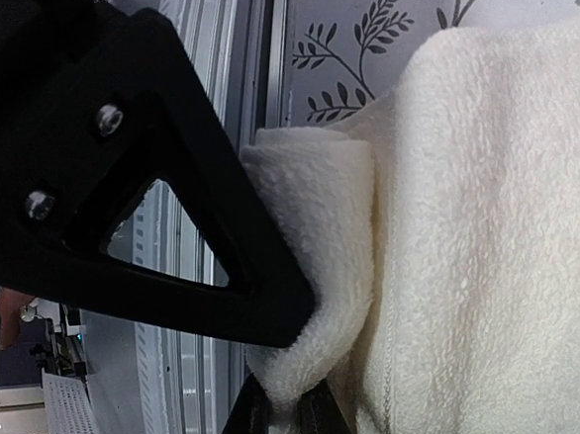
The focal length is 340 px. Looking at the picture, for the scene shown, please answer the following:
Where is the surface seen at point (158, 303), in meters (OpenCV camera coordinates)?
(-0.025, 0.017, 0.061)

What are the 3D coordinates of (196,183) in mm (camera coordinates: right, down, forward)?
(-19, -7, 65)

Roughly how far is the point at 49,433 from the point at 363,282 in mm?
696

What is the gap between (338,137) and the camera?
85 mm

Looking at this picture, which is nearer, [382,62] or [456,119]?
[456,119]

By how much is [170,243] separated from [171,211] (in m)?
0.020

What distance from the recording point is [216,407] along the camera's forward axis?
166 mm

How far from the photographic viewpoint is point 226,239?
68mm

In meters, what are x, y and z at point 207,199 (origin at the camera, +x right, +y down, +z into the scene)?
(-0.016, -0.004, 0.065)

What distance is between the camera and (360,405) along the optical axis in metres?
0.083

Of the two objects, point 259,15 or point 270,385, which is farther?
point 259,15

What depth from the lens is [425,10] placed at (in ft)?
0.268

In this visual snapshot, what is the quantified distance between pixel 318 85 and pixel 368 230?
59mm

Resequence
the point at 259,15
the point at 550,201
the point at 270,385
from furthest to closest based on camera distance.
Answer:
the point at 259,15
the point at 270,385
the point at 550,201

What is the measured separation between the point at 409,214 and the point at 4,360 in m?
3.972

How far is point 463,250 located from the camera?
2.46 inches

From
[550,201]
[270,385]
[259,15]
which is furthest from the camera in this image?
[259,15]

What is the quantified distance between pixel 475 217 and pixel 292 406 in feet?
0.198

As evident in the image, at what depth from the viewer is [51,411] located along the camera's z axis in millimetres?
492

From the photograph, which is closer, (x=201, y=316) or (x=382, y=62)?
(x=201, y=316)

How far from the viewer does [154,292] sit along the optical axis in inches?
2.36

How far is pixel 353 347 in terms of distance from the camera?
0.087 metres

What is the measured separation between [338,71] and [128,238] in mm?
229
